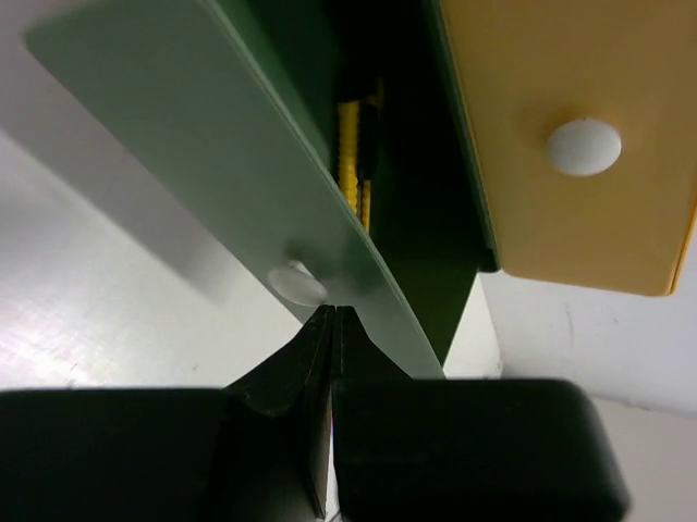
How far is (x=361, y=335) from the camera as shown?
0.112 meters

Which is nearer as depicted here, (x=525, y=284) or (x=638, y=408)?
(x=525, y=284)

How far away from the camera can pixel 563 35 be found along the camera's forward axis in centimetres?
11.3

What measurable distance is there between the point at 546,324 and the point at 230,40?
776 millimetres

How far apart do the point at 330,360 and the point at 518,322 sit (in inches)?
29.68

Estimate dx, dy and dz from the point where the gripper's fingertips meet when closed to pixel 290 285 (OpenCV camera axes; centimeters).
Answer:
(-1.6, -1.0, 0.3)

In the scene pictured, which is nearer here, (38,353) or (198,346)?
(38,353)

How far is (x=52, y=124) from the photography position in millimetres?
169

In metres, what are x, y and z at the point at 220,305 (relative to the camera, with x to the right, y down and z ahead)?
(-0.078, 0.023, 0.253)

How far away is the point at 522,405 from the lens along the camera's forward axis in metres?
0.033

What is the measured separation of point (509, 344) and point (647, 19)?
32.74 inches

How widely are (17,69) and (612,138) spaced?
21.0 cm

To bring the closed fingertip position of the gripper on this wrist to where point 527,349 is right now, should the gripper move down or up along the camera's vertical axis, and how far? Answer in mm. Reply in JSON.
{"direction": "down", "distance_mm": 150}

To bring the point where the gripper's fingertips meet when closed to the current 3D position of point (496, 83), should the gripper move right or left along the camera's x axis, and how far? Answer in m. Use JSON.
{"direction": "right", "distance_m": 0.051}

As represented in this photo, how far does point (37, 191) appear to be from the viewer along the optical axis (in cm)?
16.8

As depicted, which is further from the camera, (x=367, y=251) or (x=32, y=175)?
(x=32, y=175)

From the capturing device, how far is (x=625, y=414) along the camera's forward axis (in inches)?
34.40

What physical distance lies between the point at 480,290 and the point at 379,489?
729 millimetres

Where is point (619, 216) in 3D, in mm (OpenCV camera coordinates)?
(99, -18, 155)

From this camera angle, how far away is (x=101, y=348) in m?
0.196

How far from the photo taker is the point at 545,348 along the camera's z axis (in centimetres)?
82.1

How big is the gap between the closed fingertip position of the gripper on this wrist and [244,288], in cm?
13.4

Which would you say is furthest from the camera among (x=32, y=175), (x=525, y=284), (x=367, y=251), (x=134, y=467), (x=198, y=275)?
(x=525, y=284)

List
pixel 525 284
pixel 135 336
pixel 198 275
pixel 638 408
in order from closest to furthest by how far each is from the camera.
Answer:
pixel 135 336, pixel 198 275, pixel 525 284, pixel 638 408

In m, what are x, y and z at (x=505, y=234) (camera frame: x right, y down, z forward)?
(0.069, -0.015, 0.189)

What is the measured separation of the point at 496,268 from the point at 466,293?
1.9cm

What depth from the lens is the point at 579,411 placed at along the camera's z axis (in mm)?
34
